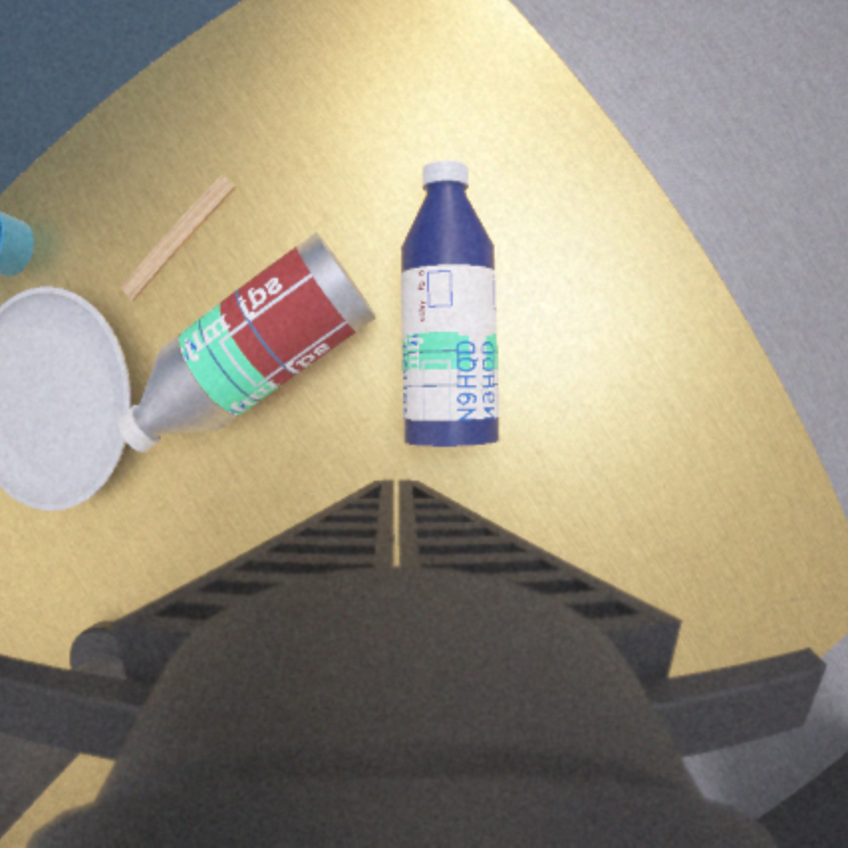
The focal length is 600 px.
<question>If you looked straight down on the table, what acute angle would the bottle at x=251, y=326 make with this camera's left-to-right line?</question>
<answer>34 deg</answer>
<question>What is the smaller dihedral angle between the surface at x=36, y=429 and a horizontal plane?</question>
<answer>0 deg</answer>
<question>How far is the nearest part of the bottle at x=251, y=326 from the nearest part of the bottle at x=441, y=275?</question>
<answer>1.6 cm</answer>
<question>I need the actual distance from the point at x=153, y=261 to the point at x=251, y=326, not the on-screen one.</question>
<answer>13.1 cm</answer>
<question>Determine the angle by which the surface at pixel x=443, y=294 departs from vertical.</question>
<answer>84 deg</answer>
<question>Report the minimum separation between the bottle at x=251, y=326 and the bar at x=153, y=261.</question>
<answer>6.4 cm</answer>
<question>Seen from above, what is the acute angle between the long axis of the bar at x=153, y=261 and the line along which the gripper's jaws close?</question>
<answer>45 deg</answer>
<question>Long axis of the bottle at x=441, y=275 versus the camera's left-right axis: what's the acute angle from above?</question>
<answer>89 deg</answer>
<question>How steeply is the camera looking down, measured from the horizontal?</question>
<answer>85 deg</answer>
